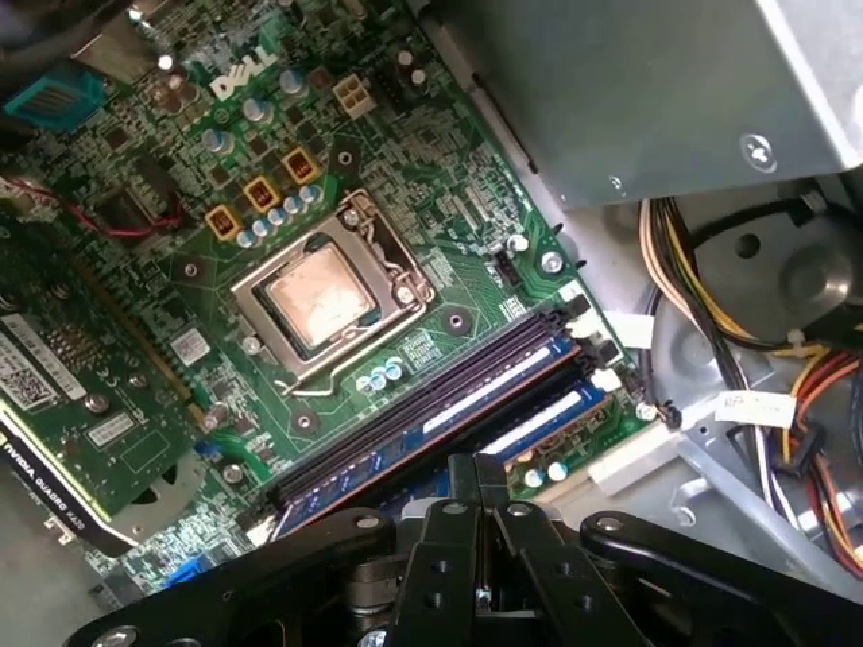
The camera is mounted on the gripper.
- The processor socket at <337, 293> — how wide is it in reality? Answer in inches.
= 2.7
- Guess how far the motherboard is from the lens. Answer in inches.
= 8.0
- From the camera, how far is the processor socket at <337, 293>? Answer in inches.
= 8.0
